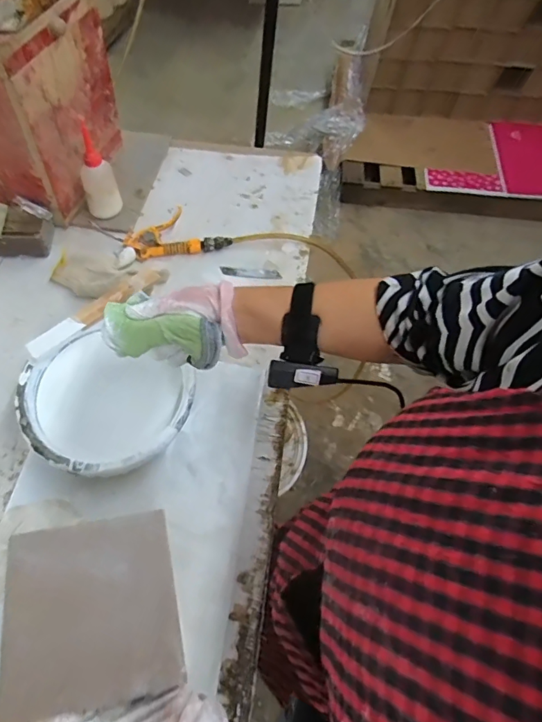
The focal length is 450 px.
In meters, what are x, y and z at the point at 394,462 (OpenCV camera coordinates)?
(0.074, 0.061, 0.293)

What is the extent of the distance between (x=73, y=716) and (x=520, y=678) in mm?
240

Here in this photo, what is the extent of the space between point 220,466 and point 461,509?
394 millimetres

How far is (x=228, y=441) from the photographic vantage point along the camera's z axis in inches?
24.04

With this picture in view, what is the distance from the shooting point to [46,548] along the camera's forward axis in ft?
0.982

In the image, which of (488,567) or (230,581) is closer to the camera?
(488,567)

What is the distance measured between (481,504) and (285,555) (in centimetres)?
28.3

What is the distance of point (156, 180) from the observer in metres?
0.853

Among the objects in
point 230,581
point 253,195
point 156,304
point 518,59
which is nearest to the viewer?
point 156,304

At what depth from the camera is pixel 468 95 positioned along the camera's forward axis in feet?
5.898

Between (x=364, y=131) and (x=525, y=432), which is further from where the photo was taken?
(x=364, y=131)

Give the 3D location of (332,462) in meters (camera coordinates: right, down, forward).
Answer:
(0.164, 0.285, 1.331)

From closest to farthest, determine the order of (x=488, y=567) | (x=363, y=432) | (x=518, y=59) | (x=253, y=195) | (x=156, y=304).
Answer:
(x=488, y=567), (x=156, y=304), (x=253, y=195), (x=363, y=432), (x=518, y=59)

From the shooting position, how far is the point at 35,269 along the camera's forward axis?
0.721 metres

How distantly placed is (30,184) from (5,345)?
0.277m

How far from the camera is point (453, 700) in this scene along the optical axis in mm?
214

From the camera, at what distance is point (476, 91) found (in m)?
1.773

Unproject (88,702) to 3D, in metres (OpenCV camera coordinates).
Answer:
(-0.110, 0.203, 0.265)

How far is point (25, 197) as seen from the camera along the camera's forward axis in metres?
0.712

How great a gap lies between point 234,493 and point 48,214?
55.9cm

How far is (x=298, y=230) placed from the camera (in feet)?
2.644

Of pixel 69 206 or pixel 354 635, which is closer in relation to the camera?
pixel 354 635

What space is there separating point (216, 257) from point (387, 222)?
1.179 metres
